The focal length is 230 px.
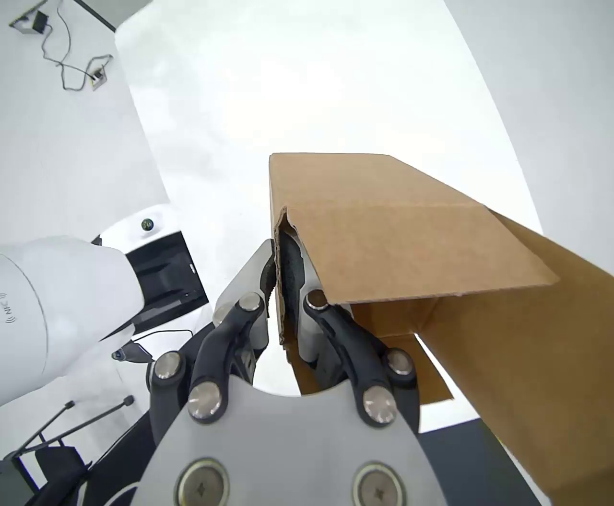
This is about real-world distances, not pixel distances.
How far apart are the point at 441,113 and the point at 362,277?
1.379ft

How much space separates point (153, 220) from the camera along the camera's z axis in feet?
2.942

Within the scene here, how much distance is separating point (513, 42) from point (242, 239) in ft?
4.678

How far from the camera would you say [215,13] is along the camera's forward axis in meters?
0.409

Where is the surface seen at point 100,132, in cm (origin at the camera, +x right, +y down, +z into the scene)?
(-114.5, -67.1, 128.9)

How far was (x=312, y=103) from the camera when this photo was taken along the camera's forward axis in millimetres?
390

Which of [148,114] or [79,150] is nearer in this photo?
[148,114]

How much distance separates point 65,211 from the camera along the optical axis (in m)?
1.362

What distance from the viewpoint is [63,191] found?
135.8 centimetres

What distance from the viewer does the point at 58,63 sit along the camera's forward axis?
4.278 feet

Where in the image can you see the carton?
(479, 306)

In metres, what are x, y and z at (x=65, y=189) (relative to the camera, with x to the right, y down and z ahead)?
(-1.420, -0.354, 1.354)

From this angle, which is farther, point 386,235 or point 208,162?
point 208,162

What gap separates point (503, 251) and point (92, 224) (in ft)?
5.905

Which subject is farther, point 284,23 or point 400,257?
point 284,23

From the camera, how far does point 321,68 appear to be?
383 millimetres

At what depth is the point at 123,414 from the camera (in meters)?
1.390

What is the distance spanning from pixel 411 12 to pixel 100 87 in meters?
1.718
